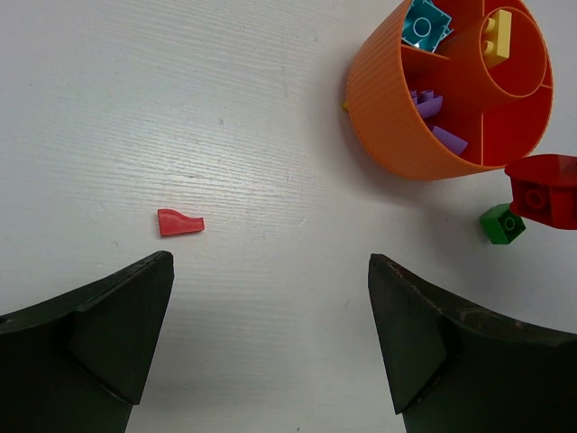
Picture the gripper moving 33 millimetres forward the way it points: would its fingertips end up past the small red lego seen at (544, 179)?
no
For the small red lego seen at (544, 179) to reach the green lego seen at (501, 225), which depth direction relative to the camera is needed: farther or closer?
farther
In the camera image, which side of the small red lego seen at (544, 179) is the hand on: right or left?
left
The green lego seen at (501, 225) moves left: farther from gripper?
no
